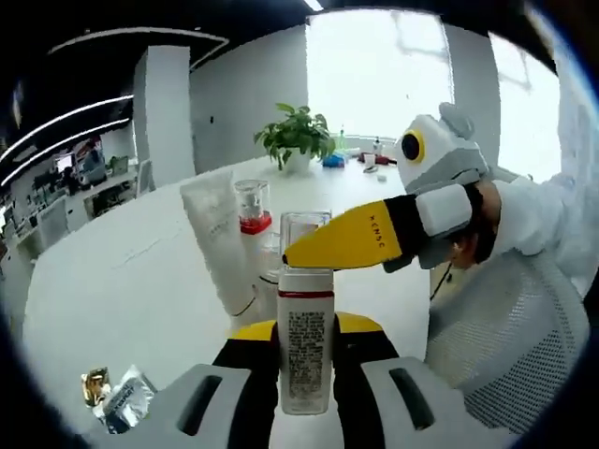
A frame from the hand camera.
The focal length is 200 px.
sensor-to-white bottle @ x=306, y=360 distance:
8 centimeters
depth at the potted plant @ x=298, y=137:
85 centimeters
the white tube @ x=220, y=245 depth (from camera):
17 centimeters
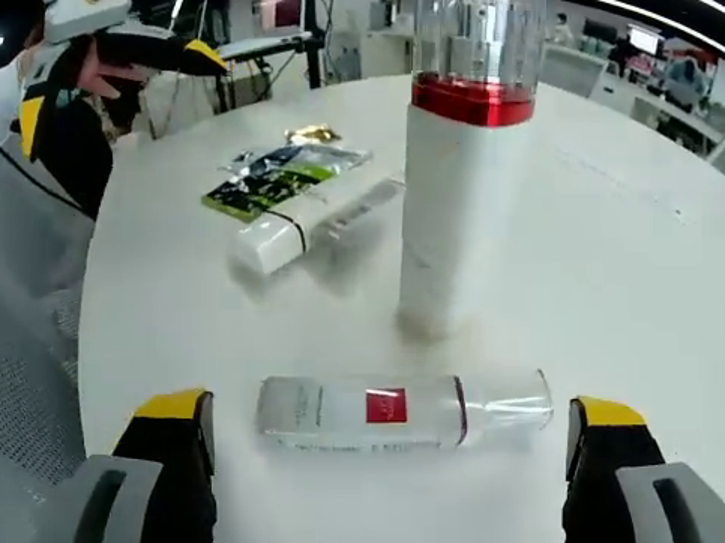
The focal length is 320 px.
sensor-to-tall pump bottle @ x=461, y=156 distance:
9 centimeters
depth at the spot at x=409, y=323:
18 centimeters
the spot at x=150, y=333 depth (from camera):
18 centimeters
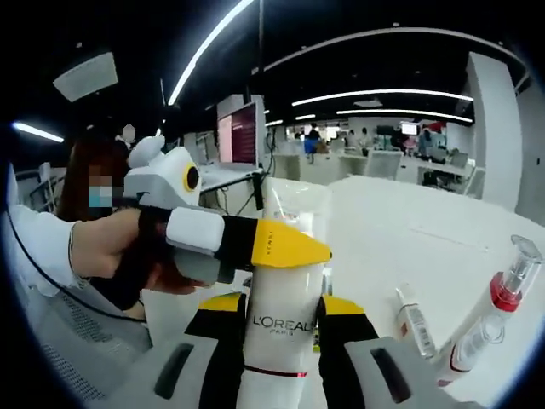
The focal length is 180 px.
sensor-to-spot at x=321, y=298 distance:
10 centimeters
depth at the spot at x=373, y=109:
409 centimeters
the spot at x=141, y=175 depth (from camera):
11 centimeters
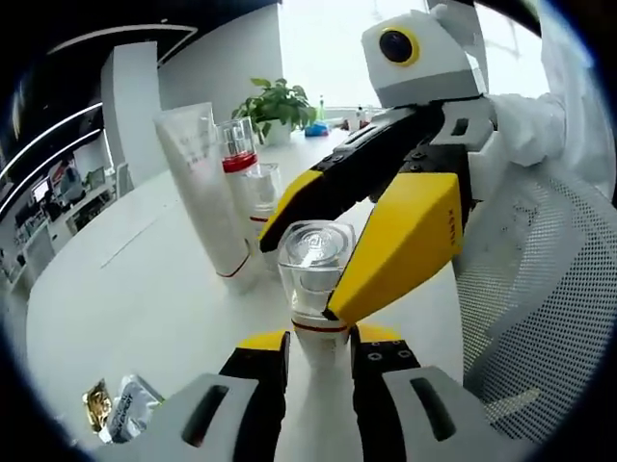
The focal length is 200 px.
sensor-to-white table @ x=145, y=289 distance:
21 centimeters
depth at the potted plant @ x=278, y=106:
76 centimeters
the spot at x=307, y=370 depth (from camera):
14 centimeters
